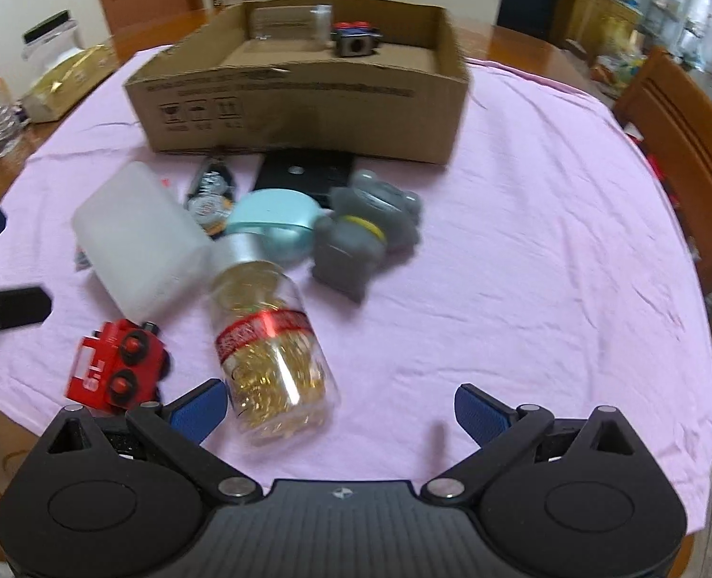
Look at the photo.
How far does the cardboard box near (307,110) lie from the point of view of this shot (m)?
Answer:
0.217
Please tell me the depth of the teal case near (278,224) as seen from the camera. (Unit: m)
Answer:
0.193
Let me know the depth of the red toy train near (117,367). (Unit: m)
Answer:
0.142
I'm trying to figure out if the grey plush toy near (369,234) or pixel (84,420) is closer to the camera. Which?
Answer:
pixel (84,420)
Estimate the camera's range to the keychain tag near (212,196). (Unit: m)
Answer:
0.218
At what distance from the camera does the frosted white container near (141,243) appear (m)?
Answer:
0.158
